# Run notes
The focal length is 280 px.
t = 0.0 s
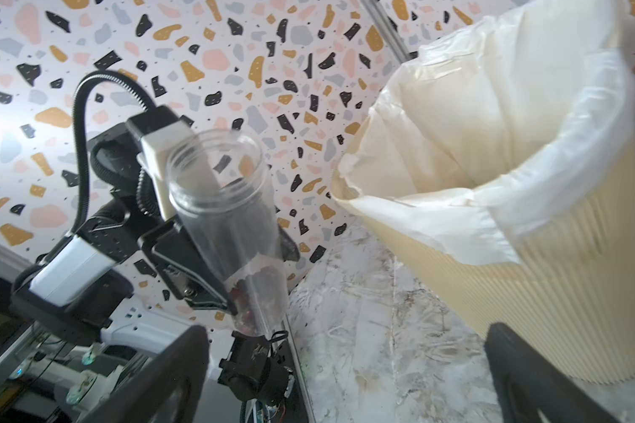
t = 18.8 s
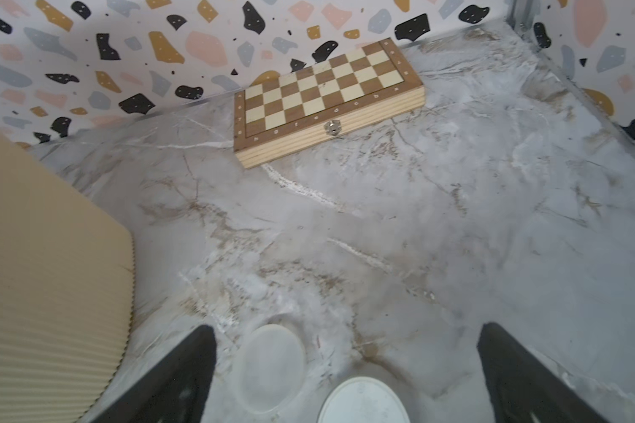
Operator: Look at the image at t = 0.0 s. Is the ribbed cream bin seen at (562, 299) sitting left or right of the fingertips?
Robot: Right.
